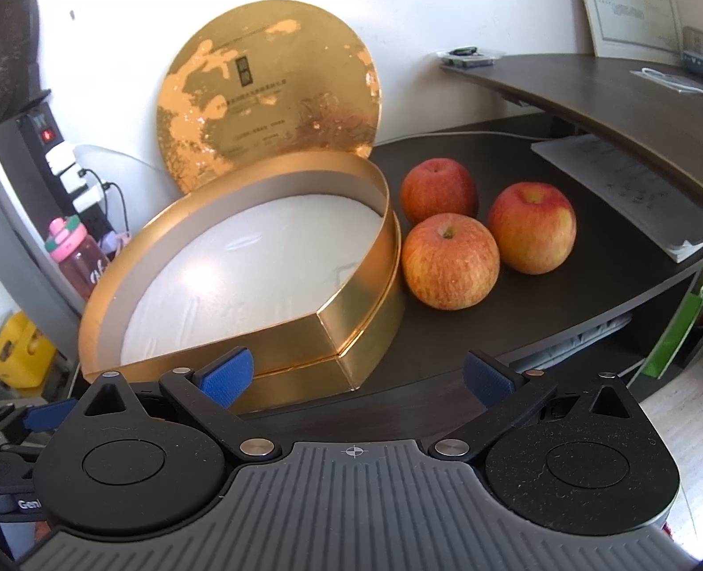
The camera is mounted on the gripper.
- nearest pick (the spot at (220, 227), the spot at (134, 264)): the spot at (134, 264)
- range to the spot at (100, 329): 30.3 cm
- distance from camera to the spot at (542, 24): 40.3 cm
